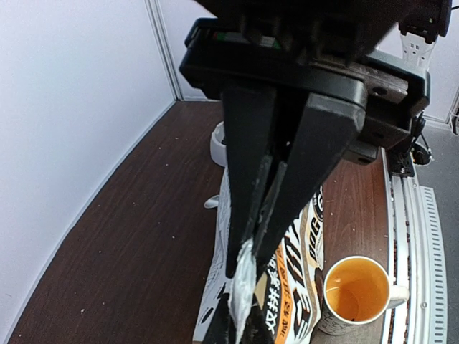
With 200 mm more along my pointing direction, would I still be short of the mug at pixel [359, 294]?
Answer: no
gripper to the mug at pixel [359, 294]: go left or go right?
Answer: right
